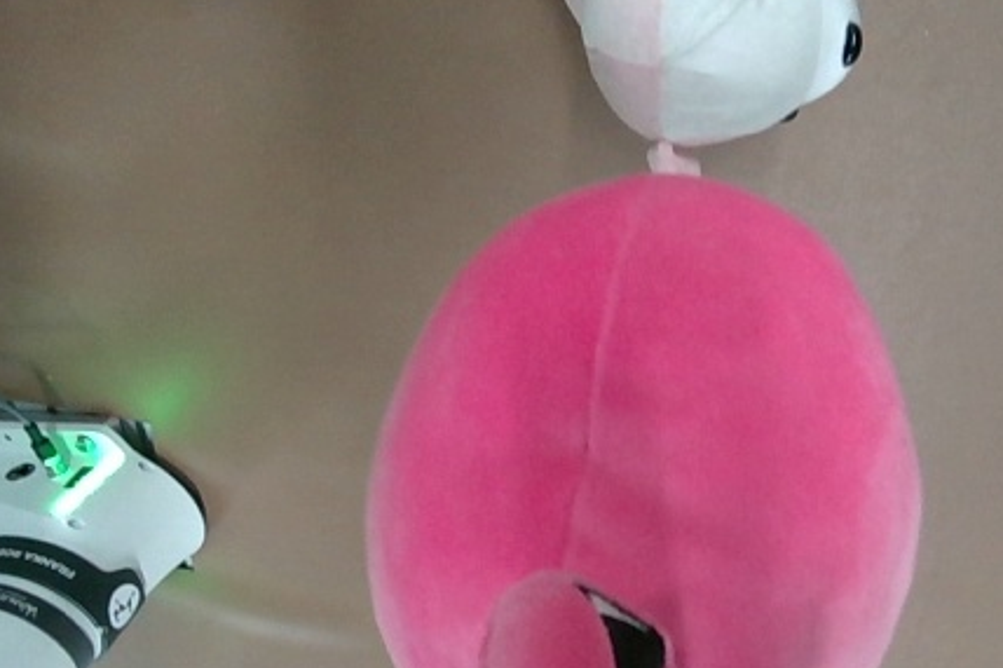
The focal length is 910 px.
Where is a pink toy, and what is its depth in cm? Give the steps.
Location: (647, 427)
Edge pixels: (393, 655), (917, 485)
Size in the image = sqrt((917 - 393)^2 + (655 - 485)^2) = 551 px
Real size: about 11.5 cm
Distance = focal length * real size / size in the image = 910 * 11.5 / 551 = 19.0 cm
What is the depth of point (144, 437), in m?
0.728
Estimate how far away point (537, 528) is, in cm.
16.8
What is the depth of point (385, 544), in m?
0.180
